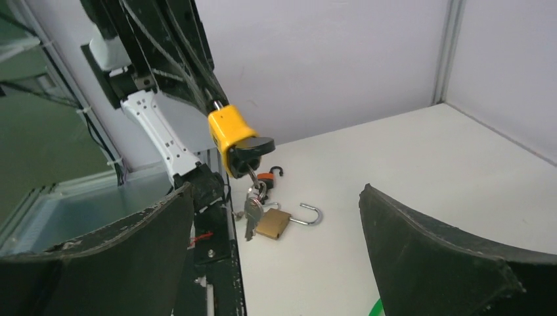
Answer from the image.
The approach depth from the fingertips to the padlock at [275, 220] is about 18.7 centimeters.
